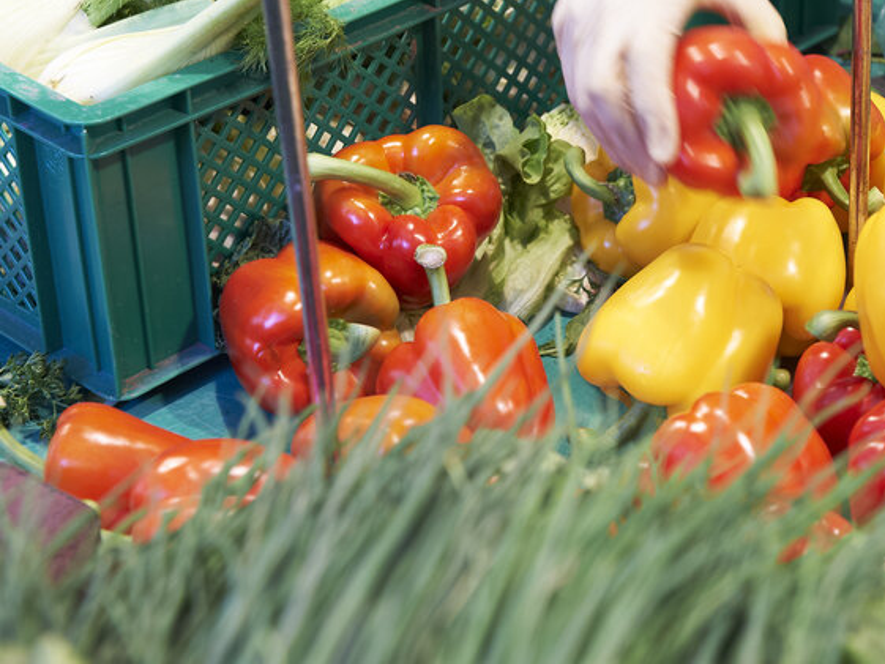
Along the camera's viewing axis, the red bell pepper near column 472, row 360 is one hundred fourteen centimetres out.
